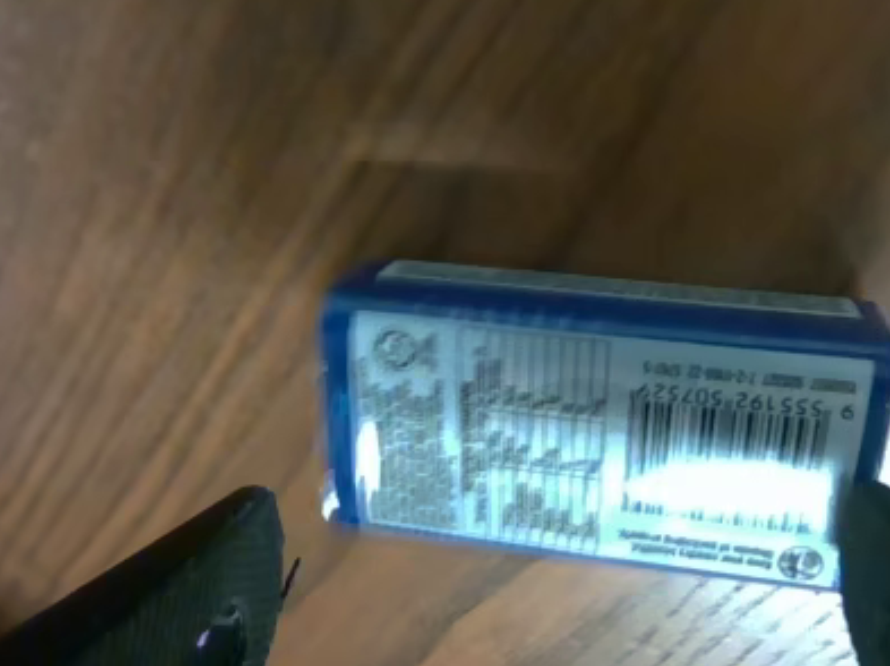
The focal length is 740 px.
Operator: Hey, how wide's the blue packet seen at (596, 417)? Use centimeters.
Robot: 4.0
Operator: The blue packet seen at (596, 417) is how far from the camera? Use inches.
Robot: 3.9
